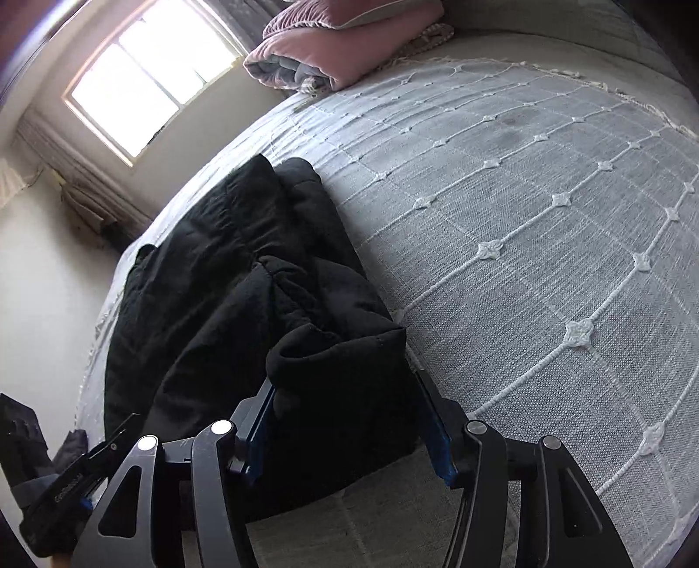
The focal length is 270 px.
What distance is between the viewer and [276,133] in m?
0.575

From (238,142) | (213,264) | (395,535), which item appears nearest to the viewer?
(395,535)

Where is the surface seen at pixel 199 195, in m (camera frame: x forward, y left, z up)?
(0.662, 0.452, 0.330)

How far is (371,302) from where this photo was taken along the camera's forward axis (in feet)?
0.446

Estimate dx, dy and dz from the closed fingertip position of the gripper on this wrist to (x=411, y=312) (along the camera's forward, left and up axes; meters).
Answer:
(0.016, -0.032, 0.033)

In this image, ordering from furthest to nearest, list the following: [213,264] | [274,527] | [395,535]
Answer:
[213,264] > [274,527] > [395,535]

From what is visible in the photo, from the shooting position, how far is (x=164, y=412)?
12.8 centimetres

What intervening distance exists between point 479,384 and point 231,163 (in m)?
0.835

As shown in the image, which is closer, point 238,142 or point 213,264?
point 213,264

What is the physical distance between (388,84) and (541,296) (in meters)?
0.532

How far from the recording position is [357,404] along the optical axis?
10.6 centimetres

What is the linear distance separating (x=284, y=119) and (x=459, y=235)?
2.466 feet

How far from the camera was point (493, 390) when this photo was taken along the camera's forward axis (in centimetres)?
10.3

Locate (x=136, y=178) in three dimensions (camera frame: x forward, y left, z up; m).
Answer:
(1.525, 1.794, 1.070)

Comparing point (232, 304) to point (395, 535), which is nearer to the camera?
point (395, 535)

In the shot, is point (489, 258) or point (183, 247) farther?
point (183, 247)

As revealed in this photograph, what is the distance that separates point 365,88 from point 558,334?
0.617 m

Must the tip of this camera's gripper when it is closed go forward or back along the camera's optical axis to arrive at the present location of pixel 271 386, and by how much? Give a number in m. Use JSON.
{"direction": "back", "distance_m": 0.028}

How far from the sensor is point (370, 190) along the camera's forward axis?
0.227m

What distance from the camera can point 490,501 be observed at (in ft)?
0.150

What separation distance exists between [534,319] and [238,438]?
133 mm

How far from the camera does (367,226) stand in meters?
0.201

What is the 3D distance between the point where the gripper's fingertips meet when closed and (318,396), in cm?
3.3

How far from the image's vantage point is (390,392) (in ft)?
0.371

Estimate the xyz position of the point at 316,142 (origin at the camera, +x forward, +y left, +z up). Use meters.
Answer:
(0.376, 0.057, 0.264)

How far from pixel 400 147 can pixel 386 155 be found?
1.8cm

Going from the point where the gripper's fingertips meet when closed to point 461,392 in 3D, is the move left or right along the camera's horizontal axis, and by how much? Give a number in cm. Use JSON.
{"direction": "right", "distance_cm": 4.8}
